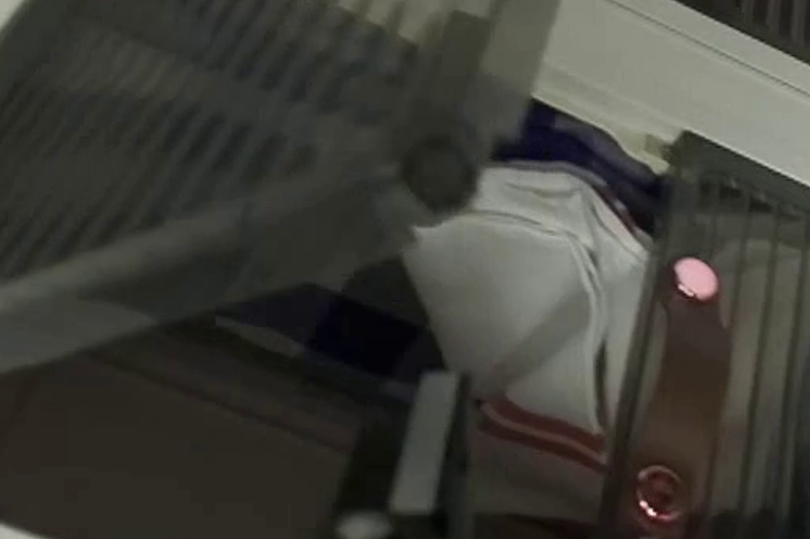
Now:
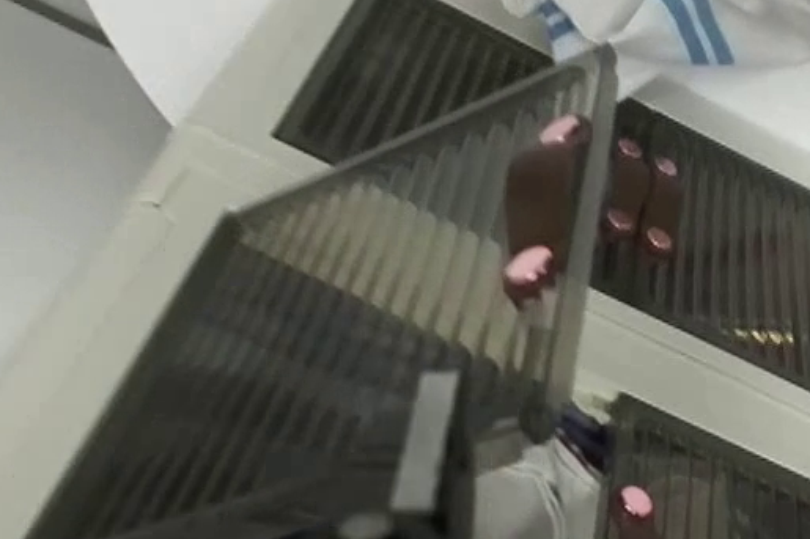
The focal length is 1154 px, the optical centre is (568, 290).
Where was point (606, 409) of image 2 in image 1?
[663, 153]
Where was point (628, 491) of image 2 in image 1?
[684, 264]
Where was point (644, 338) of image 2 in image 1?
[720, 57]
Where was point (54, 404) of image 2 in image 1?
out of view
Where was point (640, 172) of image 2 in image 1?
out of view
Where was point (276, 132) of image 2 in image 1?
out of view
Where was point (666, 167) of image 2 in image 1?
out of view
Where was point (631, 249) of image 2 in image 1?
out of view
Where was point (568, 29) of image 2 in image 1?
out of view
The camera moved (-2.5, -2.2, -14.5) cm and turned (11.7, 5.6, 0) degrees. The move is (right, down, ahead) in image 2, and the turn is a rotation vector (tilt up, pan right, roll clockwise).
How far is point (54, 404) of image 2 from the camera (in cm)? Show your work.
In image 1: out of view, so can't triangulate
Estimated depth: about 41.9 cm
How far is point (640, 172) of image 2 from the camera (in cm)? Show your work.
In image 1: out of view, so can't triangulate
Estimated depth: about 69.1 cm
